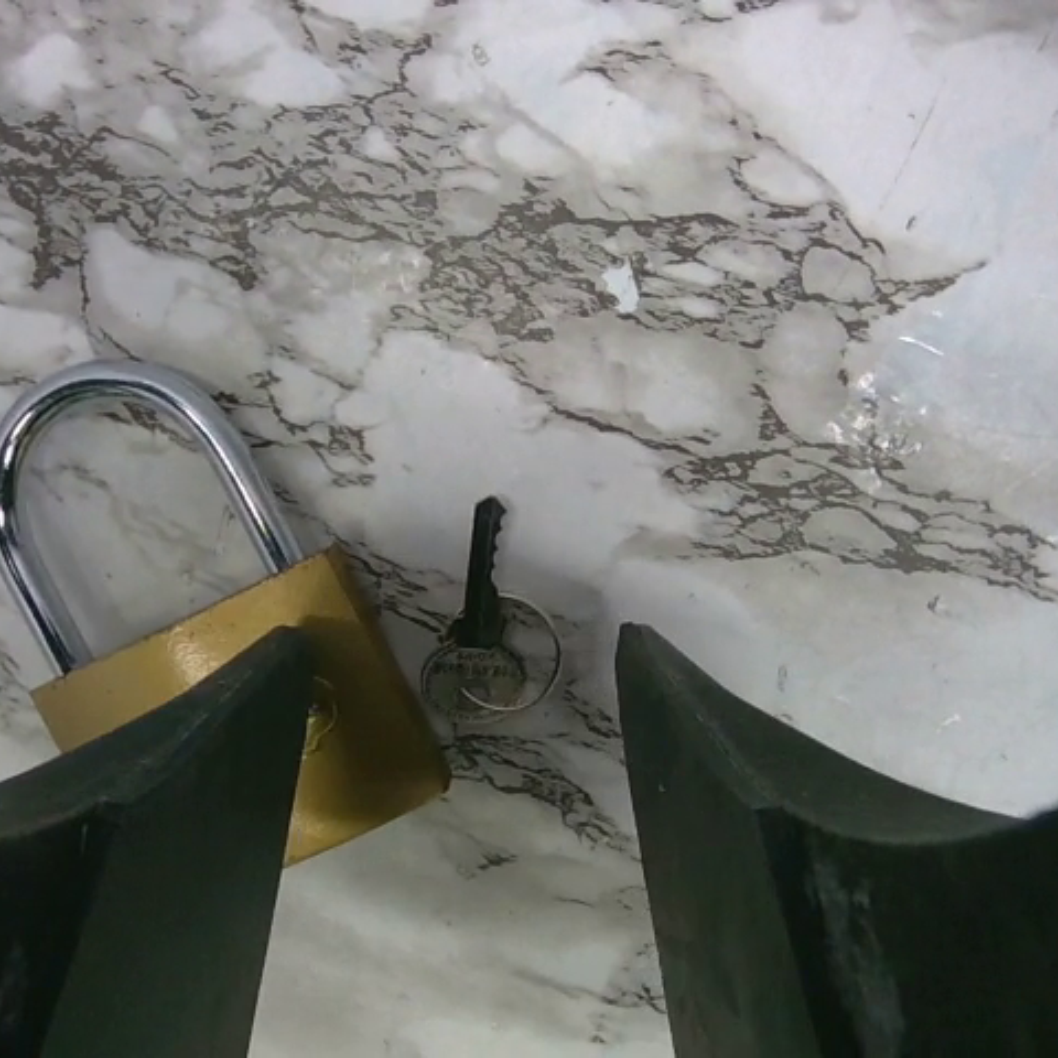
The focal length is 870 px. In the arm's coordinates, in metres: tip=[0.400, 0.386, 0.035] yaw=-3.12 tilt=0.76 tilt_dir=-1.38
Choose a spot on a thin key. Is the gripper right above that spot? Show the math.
Thin key: pixel (479, 629)
Going straight down, the gripper lands at: (476, 629)
Gap right in the image ≈ 0.000 m
Gap up in the image ≈ 0.000 m
Image right, in the arm's axes = (cos(yaw), sin(yaw)) = (cos(-3.12), sin(-3.12)) = (-1.000, -0.022)
Image up, in the arm's axes = (-sin(yaw), cos(yaw)) = (0.022, -1.000)
Move = gap right × image right + gap up × image up = 0.000 × (-1.000, -0.022) + 0.000 × (0.022, -1.000) = (0.000, 0.000) m
Target = tip + move = (0.400, 0.386) + (0.000, 0.000) = (0.400, 0.386) m
Distance to move = √(0.000² + 0.000²) = 0.000 m
Lined up (within 0.02 m)? 0.000 < 0.02, so yes
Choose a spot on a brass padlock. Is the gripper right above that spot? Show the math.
Brass padlock: pixel (371, 765)
Going straight down, the gripper lands at: (476, 629)
Gap right in the image ≈ -0.017 m
Gap up in the image ≈ -0.022 m
Image right, in the arm's axes = (cos(yaw), sin(yaw)) = (cos(-3.12), sin(-3.12)) = (-1.000, -0.022)
Image up, in the arm's axes = (-sin(yaw), cos(yaw)) = (0.022, -1.000)
Move = gap right × image right + gap up × image up = -0.017 × (-1.000, -0.022) + (-0.022) × (0.022, -1.000) = (0.017, 0.022) m
Target = tip + move = (0.400, 0.386) + (0.017, 0.022) = (0.417, 0.408) m
Distance to move = √(0.017² + 0.022²) = 0.028 m
Lined up (within 0.02 m)? 0.028 ≥ 0.02, so no
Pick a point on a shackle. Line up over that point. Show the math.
Shackle: pixel (155, 386)
Going straight down, the gripper lands at: (476, 629)
Gap right in the image ≈ -0.061 m
Gap up in the image ≈ 0.046 m
Image right, in the arm's axes = (cos(yaw), sin(yaw)) = (cos(-3.12), sin(-3.12)) = (-1.000, -0.022)
Image up, in the arm's axes = (-sin(yaw), cos(yaw)) = (0.022, -1.000)
Move = gap right × image right + gap up × image up = -0.061 × (-1.000, -0.022) + 0.046 × (0.022, -1.000) = (0.062, -0.045) m
Target = tip + move = (0.400, 0.386) + (0.062, -0.045) = (0.462, 0.341) m
Distance to move = √(0.062² + (-0.045)²) = 0.077 m
Lined up before the move (within 0.02 m)? 0.077 ≥ 0.02, so no
